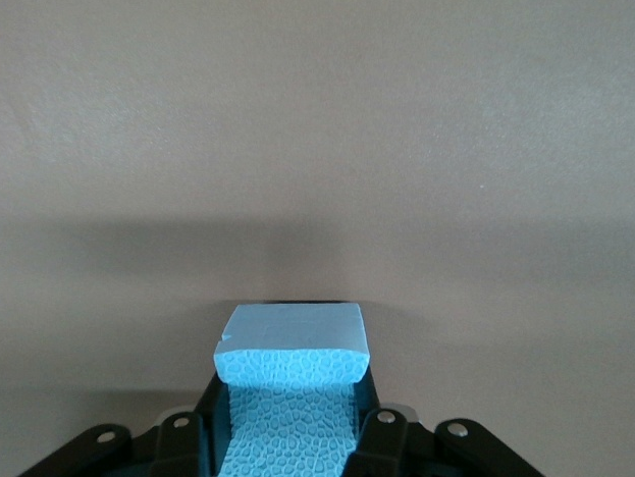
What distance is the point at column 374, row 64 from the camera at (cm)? The camera is 19.0 cm from the point at column 374, row 64.
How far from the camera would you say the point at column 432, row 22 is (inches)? Somewhere near 7.3 in.
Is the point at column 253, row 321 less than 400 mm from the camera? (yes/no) yes
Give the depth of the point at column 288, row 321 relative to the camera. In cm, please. About 16.2 cm.
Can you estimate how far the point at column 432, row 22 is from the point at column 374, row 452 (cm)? I'd say 18.4 cm.
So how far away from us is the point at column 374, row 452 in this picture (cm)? Maybe 9.5 cm.
